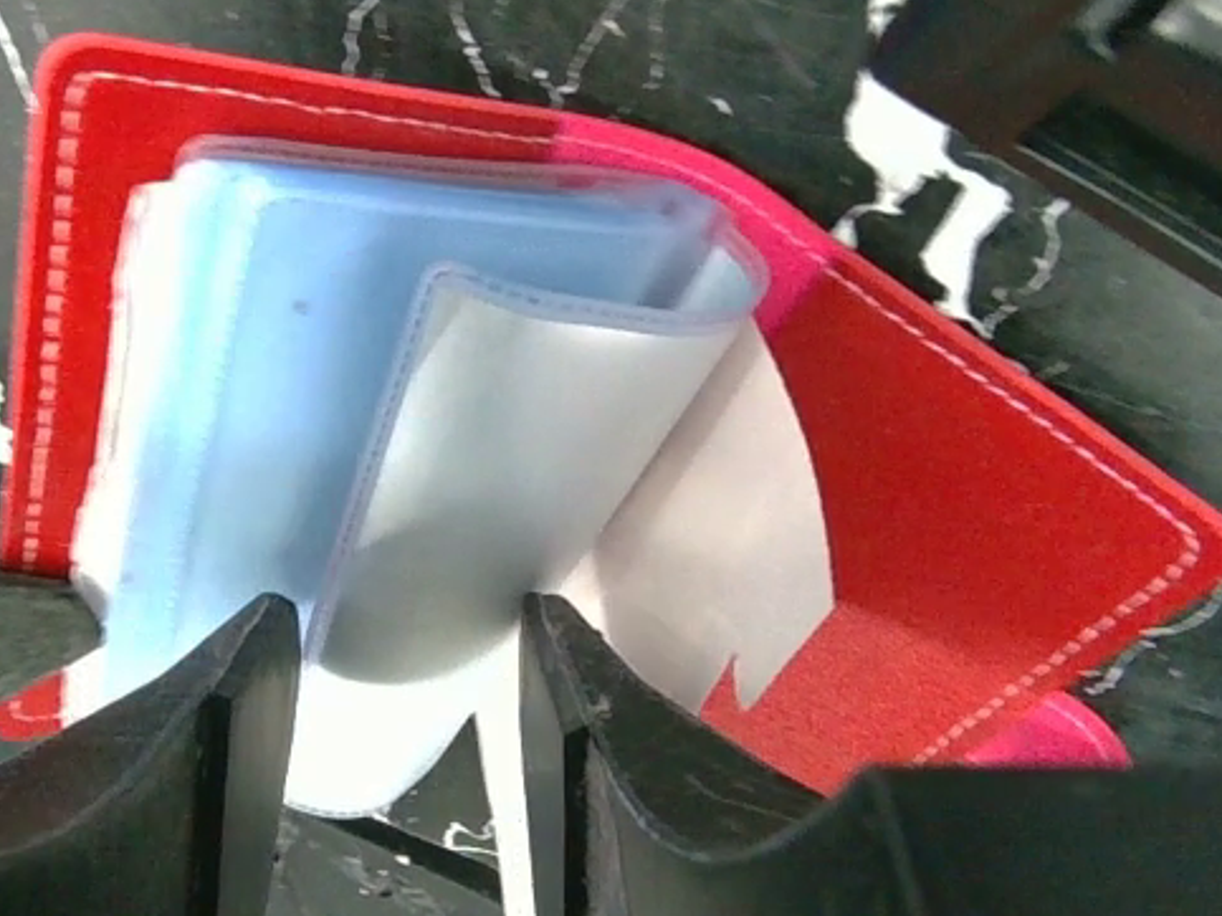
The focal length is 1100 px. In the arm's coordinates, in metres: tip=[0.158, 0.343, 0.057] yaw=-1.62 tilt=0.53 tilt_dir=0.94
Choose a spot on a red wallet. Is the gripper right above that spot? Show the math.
Red wallet: pixel (1020, 542)
Where the gripper would land: (402, 619)
Offset right in the image ≈ 0.074 m
Offset up in the image ≈ 0.012 m
Image right, in the arm's axes = (cos(yaw), sin(yaw)) = (cos(-1.62), sin(-1.62)) = (-0.049, -0.999)
Image up, in the arm's axes = (-sin(yaw), cos(yaw)) = (0.999, -0.049)
Move = offset right · image right + offset up · image up = 0.074 · (-0.049, -0.999) + 0.012 · (0.999, -0.049) = (0.008, -0.075) m
Goal = tip + move = (0.158, 0.343) + (0.008, -0.075) = (0.166, 0.268) m
Distance to move = √(0.008² + (-0.075)²) = 0.075 m
Lined up (within 0.02 m)? 0.075 ≥ 0.02, so no
